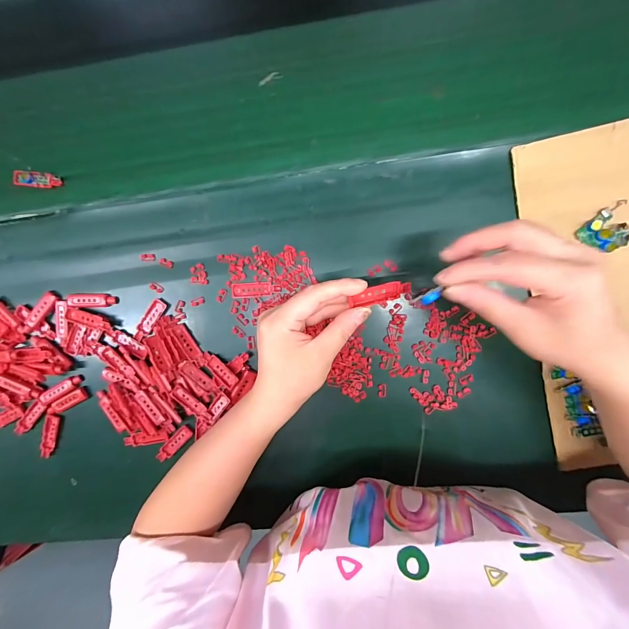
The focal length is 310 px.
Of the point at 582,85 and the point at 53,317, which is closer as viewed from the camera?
the point at 53,317

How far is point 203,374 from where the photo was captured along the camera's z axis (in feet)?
1.182

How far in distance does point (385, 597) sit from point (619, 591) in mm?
147

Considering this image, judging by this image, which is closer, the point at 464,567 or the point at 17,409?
the point at 464,567

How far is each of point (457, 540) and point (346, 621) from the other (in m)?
0.091

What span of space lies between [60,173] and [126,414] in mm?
295

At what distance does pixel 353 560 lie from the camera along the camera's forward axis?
210 millimetres

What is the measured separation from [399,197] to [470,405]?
24.1 centimetres

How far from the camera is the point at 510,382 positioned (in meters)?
0.342

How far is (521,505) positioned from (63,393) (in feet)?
1.623

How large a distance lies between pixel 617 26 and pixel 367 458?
0.874 m

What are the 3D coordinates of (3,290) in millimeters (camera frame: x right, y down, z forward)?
(-374, -28, 376)

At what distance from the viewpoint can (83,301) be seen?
362mm

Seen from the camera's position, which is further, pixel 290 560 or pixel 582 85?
pixel 582 85

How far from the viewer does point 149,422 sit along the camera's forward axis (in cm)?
36.5

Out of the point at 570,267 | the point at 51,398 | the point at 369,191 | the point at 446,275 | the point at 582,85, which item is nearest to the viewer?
the point at 570,267

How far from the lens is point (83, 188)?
1.234 ft

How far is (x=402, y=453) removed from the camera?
35.0cm

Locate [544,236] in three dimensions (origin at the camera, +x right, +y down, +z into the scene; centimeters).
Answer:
(14.8, -5.0, 20.0)

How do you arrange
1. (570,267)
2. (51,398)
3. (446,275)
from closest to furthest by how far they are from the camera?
(570,267) → (446,275) → (51,398)

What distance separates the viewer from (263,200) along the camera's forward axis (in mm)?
348

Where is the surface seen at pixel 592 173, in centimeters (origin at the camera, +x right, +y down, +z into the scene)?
(28.0, -14.2, 31.5)

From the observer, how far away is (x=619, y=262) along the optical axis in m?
0.311
